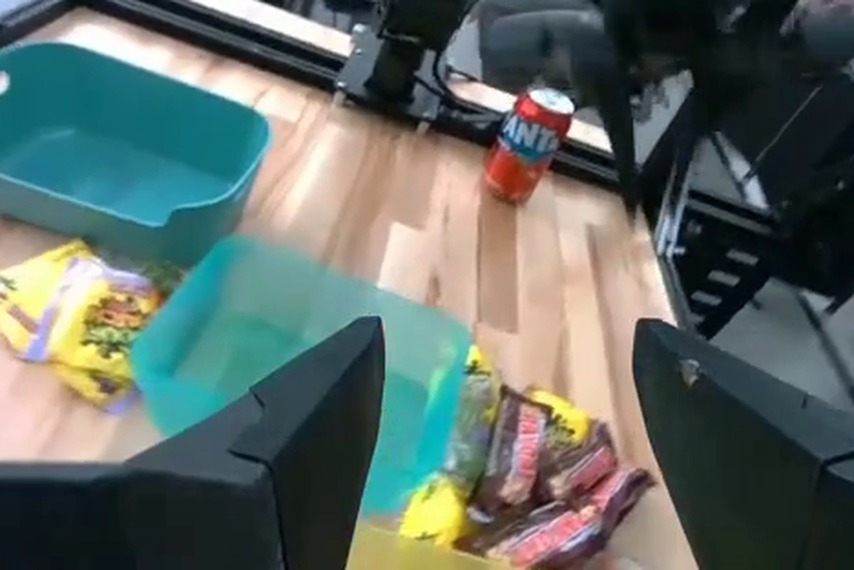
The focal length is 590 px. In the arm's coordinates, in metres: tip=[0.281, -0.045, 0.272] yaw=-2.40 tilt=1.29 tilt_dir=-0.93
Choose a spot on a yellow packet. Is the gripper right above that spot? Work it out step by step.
Yellow packet: pixel (435, 523)
Where the gripper would land: below the picture
Gap right in the picture: about 0.060 m
Gap up in the picture: about 0.101 m
Picture right, in the arm's axes = (cos(yaw), sin(yaw)) = (cos(-2.40), sin(-2.40)) = (-0.737, -0.675)
Picture up, in the arm's axes = (-sin(yaw), cos(yaw)) = (0.675, -0.737)
Move = gap right * picture right + gap up * picture up = 0.060 * (-0.737, -0.675) + 0.101 * (0.675, -0.737) = (0.024, -0.115) m
Goal = tip + move = (0.281, -0.045) + (0.024, -0.115) = (0.305, -0.160) m
Distance to move = sqrt(0.024^2 + (-0.115)^2) = 0.117 m
Lined up (within 0.02 m)? 0.117 >= 0.02, so no
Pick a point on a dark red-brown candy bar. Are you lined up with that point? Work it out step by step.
Dark red-brown candy bar: pixel (524, 415)
Where the gripper would land: below the picture
Gap right in the picture: about 0.120 m
Gap up in the picture: about 0.186 m
Picture right, in the arm's axes = (cos(yaw), sin(yaw)) = (cos(-2.40), sin(-2.40)) = (-0.737, -0.675)
Picture up, in the arm's axes = (-sin(yaw), cos(yaw)) = (0.675, -0.737)
Move = gap right * picture right + gap up * picture up = 0.120 * (-0.737, -0.675) + 0.186 * (0.675, -0.737) = (0.037, -0.218) m
Goal = tip + move = (0.281, -0.045) + (0.037, -0.218) = (0.318, -0.263) m
Distance to move = sqrt(0.037^2 + (-0.218)^2) = 0.221 m
Lined up (within 0.02 m)? 0.221 >= 0.02, so no
